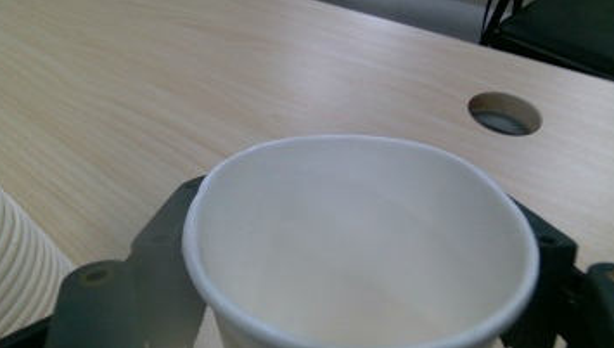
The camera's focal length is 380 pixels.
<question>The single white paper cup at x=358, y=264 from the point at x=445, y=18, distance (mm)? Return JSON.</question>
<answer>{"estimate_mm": 1807}</answer>
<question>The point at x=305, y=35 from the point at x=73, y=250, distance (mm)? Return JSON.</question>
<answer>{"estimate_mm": 259}</answer>
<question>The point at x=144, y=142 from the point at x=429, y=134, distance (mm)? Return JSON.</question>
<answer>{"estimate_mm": 192}</answer>
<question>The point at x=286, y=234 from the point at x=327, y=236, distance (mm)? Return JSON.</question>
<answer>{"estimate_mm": 11}</answer>
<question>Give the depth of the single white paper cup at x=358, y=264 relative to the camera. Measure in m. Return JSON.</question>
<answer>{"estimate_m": 0.097}</answer>
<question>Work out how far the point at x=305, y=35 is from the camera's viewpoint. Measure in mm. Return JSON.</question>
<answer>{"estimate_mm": 349}</answer>
